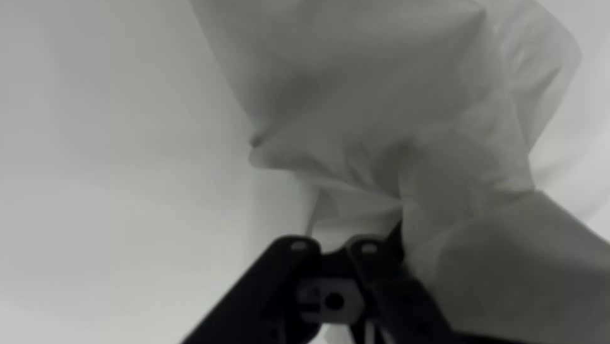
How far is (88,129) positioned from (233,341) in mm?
95

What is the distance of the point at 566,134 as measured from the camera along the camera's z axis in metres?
0.180

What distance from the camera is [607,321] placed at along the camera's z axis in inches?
3.45

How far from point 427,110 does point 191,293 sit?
12.7 cm

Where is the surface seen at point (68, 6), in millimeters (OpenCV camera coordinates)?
(-63, -44, 131)

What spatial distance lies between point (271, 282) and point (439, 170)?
0.197 ft

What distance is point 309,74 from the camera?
5.92 inches

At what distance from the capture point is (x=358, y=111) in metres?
0.150

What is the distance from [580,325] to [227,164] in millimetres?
119

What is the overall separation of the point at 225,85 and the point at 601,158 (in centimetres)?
15.9

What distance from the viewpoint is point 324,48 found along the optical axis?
14.7 centimetres

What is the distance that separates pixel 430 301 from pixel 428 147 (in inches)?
2.38

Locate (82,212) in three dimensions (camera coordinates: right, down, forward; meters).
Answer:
(-0.078, 0.014, 0.172)

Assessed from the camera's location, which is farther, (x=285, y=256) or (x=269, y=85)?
(x=269, y=85)

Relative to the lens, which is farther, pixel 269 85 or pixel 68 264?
pixel 68 264

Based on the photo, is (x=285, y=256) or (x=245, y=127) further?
(x=245, y=127)

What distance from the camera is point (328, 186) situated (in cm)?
16.5

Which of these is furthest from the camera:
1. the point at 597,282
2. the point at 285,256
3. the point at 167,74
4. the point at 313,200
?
the point at 313,200

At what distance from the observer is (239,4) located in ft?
0.460

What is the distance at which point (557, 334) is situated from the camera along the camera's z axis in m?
0.088

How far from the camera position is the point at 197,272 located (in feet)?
0.645

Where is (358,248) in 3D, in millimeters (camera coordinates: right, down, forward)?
(15, 21, 125)

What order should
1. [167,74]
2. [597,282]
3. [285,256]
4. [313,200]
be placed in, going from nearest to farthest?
[597,282] → [285,256] → [167,74] → [313,200]
